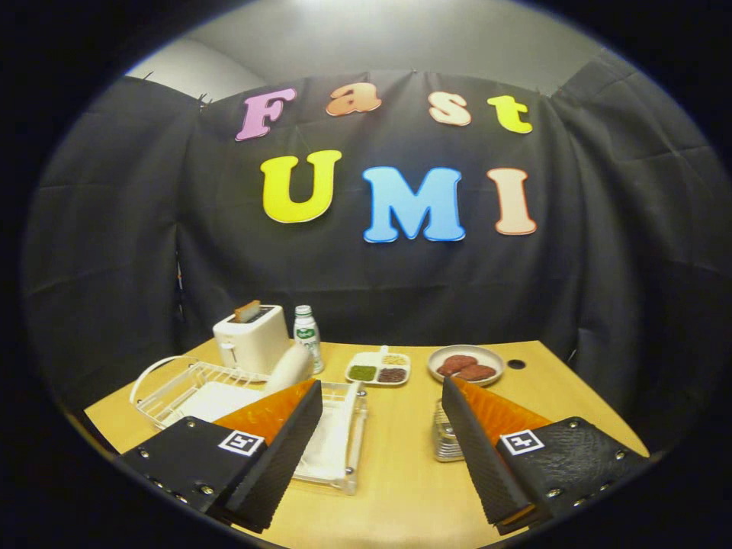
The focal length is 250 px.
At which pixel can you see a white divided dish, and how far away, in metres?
(379, 369), 0.544 metres

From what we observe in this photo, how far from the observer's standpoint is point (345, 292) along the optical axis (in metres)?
0.862

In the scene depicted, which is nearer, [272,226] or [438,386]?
[438,386]

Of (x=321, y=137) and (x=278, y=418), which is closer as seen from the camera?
(x=278, y=418)

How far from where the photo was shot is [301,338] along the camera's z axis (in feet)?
1.753

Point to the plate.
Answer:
[290,368]

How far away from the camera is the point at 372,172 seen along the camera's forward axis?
33.20 inches

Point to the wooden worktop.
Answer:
[397,488]

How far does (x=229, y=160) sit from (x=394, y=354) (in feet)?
3.601

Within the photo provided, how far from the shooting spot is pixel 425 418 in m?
0.359

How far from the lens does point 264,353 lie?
0.528 metres

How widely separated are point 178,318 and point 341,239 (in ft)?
2.838

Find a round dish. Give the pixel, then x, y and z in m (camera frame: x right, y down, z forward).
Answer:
(466, 364), at (0.233, 0.242, 0.520)

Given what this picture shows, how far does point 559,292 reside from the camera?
771 mm

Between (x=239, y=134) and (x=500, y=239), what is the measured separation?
4.082ft

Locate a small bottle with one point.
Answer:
[306, 333]

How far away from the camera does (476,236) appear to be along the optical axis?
823 millimetres

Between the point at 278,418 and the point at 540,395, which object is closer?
the point at 278,418

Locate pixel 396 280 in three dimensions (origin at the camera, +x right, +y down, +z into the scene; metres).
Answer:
(0.105, 0.022, 0.848)

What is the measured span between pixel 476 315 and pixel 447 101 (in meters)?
1.063

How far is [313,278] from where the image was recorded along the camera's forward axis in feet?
2.847

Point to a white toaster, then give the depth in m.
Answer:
[251,339], 0.487 m

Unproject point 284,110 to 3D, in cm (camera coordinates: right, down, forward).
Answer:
(-39.3, -85.2, 85.4)
